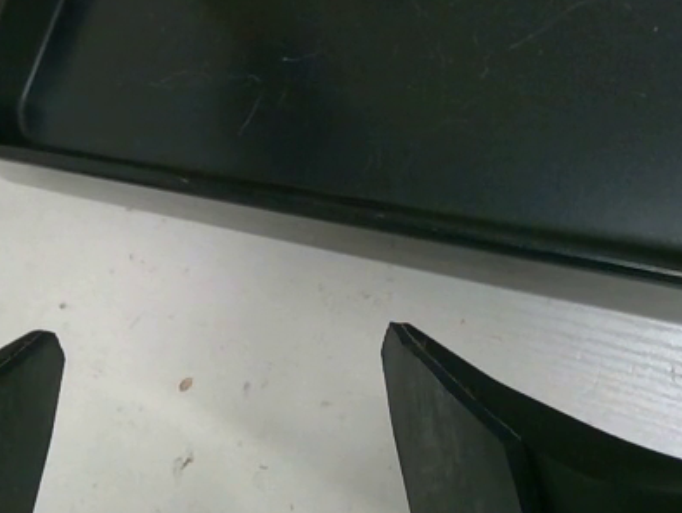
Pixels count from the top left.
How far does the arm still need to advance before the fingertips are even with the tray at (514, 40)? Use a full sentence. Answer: The forward distance from the fingertips along the approach axis to the tray at (514, 40) is 0.118 metres.
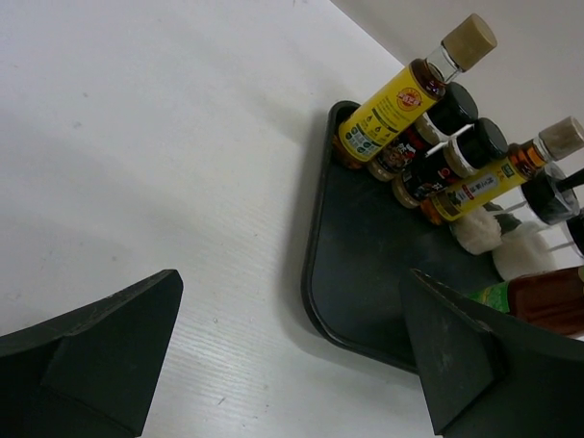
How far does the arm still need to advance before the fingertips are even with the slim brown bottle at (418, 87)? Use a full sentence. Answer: The forward distance from the fingertips along the approach axis to the slim brown bottle at (418, 87) is 0.184 metres.
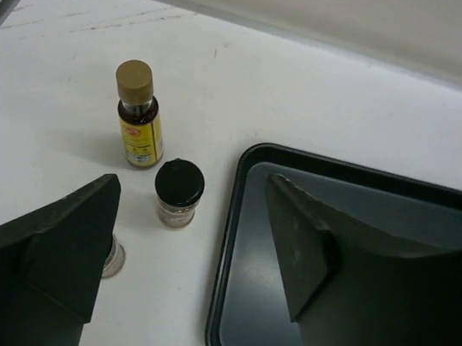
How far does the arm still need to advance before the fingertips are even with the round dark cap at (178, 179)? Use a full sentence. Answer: The forward distance from the fingertips along the approach axis to the round dark cap at (178, 179) is 0.071 metres.
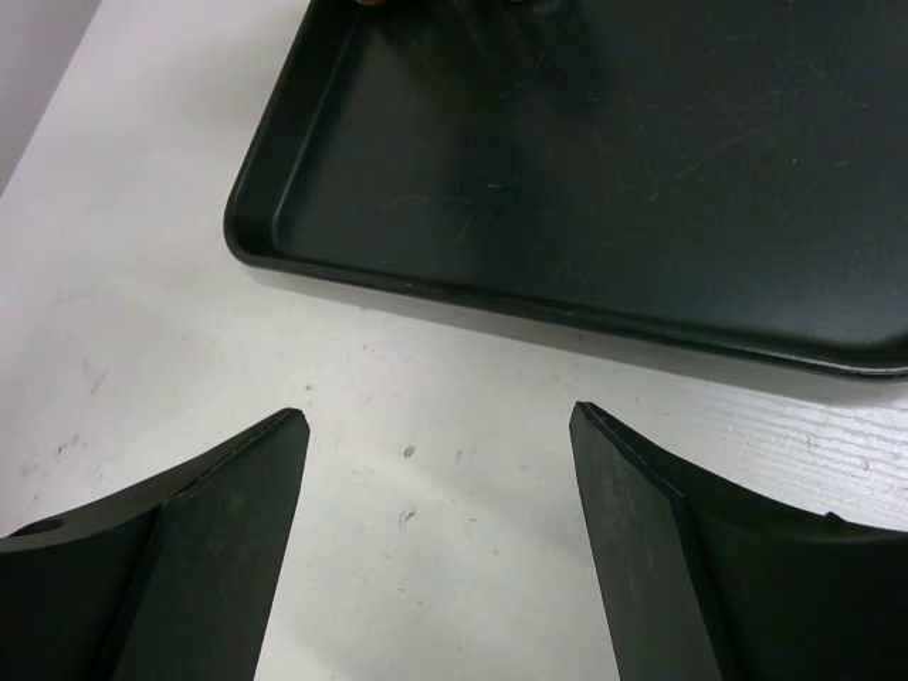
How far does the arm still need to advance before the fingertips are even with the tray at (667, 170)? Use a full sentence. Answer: The forward distance from the fingertips along the approach axis to the tray at (667, 170) is 0.120 metres.
